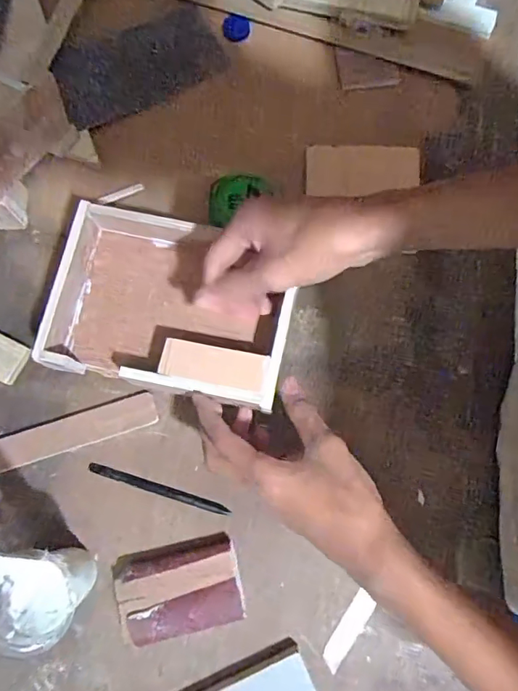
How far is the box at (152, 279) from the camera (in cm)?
43.9
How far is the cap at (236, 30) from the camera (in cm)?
57.9
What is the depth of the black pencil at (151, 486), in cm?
47.7
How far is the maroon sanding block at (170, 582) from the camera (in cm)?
44.6
